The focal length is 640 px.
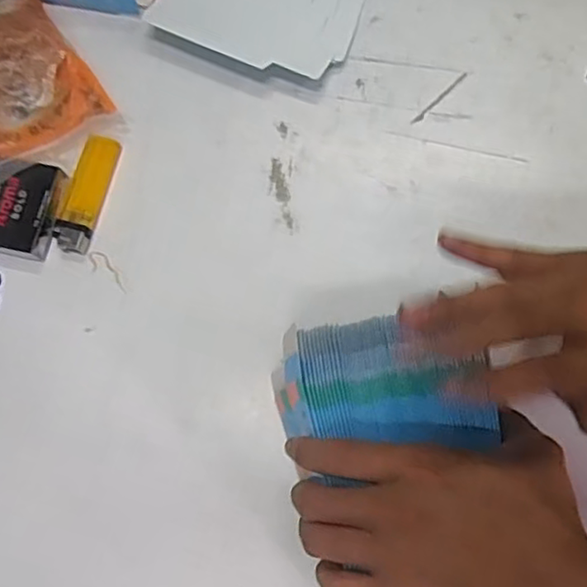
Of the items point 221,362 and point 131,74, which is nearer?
point 221,362

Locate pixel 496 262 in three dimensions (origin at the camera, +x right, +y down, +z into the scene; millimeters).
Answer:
(98, -15, 308)

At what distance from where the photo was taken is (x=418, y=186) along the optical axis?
428mm

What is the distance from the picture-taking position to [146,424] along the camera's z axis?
0.412 metres

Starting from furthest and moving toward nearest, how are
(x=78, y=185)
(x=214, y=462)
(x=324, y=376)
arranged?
(x=78, y=185)
(x=214, y=462)
(x=324, y=376)

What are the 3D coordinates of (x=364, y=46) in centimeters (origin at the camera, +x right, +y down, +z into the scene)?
(5.0, -17.1, 45.7)

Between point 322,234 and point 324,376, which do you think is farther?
point 322,234

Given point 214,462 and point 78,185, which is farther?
point 78,185

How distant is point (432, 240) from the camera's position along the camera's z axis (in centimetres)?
41.4

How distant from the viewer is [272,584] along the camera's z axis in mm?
375

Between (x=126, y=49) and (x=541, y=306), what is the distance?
0.351 metres

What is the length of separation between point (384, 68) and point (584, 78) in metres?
0.135

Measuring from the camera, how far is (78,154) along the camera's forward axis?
446 millimetres

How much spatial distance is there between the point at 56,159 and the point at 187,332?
144 mm

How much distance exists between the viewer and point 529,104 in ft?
1.428

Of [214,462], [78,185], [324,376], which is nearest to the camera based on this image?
[324,376]

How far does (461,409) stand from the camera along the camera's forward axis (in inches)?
13.01

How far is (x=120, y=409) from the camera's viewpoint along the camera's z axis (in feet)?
1.360

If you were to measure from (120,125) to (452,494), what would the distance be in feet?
1.066

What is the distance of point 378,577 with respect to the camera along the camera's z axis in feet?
0.982

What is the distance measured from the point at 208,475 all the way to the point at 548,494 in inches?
8.05

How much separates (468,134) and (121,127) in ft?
0.773

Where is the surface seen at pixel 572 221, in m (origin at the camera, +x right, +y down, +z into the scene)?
(0.178, -0.046, 0.406)
